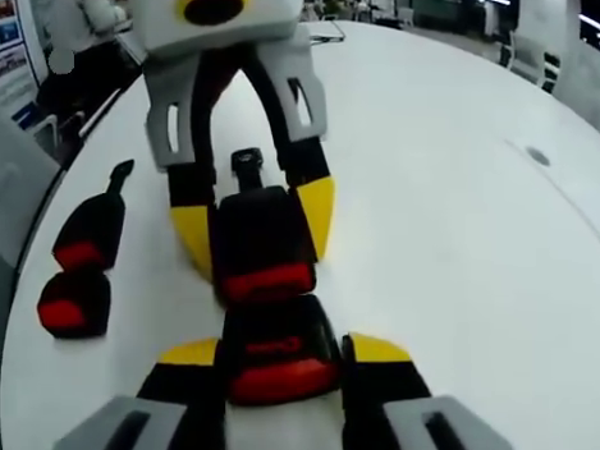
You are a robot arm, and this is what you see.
Please tell me the depth of point (315, 326) as seen from the camera. Give it in cm. Digits only.
11.4
How much is the distance from point (305, 432) to point (109, 150), in cm? Digits only.
39.3
Need depth of point (109, 150) from the camera. Give it in cm. Digits only.
29.8
